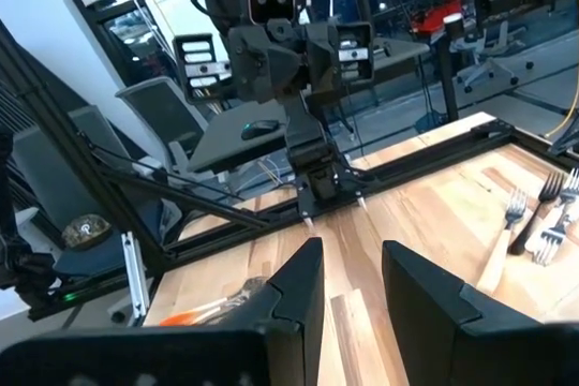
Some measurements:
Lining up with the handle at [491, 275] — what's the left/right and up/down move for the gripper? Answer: 18.7 centimeters to the right, then 18.5 centimeters down
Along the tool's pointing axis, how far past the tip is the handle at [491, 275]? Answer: 26.2 centimeters
